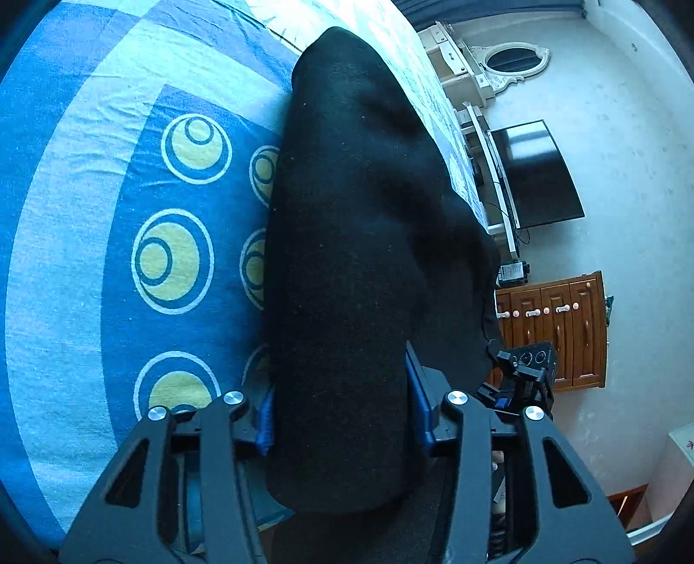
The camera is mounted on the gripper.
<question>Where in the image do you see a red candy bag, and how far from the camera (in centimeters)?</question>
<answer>I can't find the red candy bag in this picture.</answer>
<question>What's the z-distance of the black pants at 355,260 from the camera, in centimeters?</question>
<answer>9.4 centimeters</answer>
